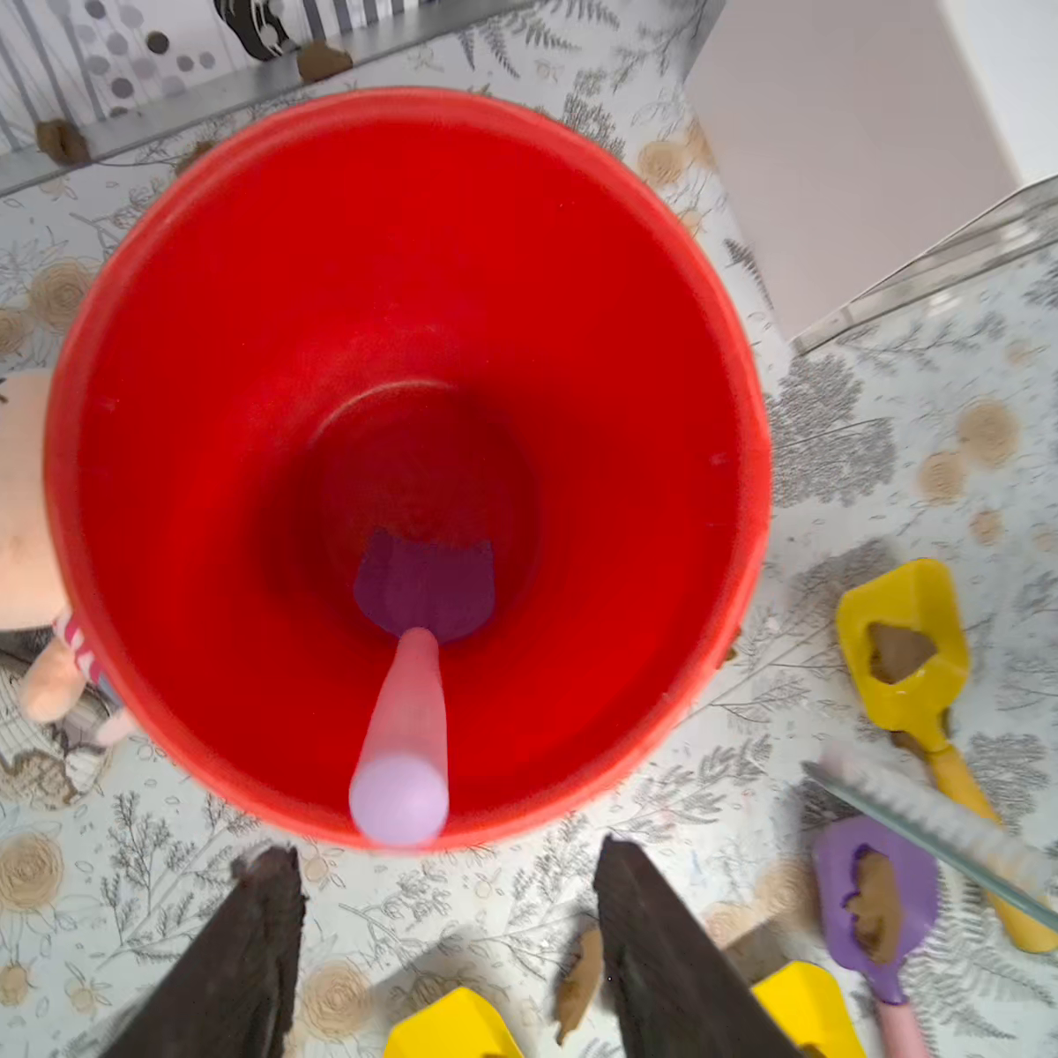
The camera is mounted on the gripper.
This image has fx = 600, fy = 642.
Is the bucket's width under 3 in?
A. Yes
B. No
B

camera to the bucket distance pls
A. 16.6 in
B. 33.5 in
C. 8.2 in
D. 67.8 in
C

